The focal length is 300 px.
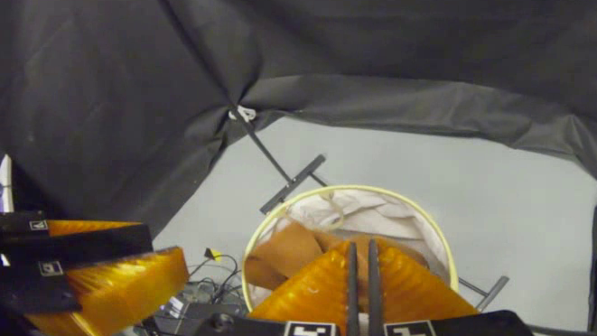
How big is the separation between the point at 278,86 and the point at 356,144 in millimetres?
360

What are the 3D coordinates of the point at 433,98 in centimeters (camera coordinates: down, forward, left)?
(-25.0, 82.9, -42.9)

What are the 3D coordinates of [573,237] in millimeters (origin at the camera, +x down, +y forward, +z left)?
(294, 582, -819)

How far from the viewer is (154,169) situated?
1.20 metres

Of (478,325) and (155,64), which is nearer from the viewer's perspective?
(478,325)

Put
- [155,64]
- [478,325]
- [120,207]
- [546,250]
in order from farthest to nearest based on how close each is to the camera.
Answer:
[120,207] > [155,64] > [546,250] > [478,325]

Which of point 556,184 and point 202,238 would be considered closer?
point 556,184

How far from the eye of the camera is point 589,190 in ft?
2.02

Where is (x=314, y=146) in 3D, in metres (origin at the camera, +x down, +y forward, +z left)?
(-0.085, 1.034, -0.057)

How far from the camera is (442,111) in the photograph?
851 millimetres

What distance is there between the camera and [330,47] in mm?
767

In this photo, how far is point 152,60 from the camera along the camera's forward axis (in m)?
0.82

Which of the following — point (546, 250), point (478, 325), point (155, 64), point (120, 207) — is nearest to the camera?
point (478, 325)

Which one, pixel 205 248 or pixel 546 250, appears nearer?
pixel 546 250

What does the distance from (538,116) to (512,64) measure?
0.27 metres

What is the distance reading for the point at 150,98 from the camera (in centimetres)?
96.4

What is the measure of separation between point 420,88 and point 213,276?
0.98 meters

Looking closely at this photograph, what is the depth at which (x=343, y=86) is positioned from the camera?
0.90m

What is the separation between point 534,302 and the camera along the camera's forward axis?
0.56 m

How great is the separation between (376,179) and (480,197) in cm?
33.9

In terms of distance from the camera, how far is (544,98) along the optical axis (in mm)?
672

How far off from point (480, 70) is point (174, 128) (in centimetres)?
115.9

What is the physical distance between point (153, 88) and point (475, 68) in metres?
1.07
